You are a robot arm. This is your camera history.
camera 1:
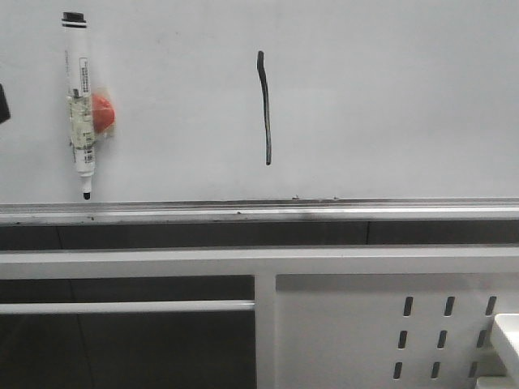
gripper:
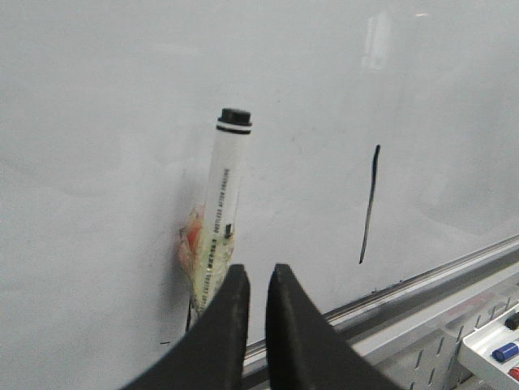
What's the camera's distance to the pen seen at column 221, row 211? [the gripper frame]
18.0 centimetres.
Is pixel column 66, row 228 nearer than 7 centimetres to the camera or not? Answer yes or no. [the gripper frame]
No.
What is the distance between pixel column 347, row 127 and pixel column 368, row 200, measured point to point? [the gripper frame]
6.1 centimetres.
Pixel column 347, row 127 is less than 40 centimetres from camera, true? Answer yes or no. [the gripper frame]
Yes.
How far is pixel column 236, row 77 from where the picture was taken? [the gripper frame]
18.5 centimetres.
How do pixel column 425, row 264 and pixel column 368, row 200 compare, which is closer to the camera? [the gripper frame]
Pixel column 368, row 200.
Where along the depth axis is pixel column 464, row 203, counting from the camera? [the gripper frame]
36.5 centimetres.
